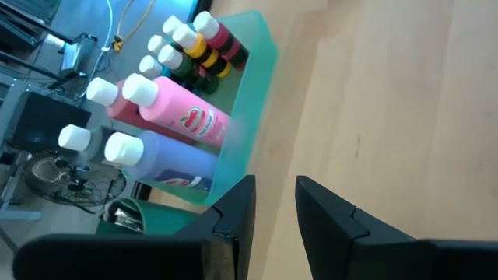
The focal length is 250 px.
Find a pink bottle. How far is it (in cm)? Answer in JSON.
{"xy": [180, 115], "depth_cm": 26.8}
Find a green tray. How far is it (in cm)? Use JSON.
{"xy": [248, 101], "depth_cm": 31.8}
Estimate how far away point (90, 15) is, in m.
3.154
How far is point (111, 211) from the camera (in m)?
0.273
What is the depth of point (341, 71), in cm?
30.9
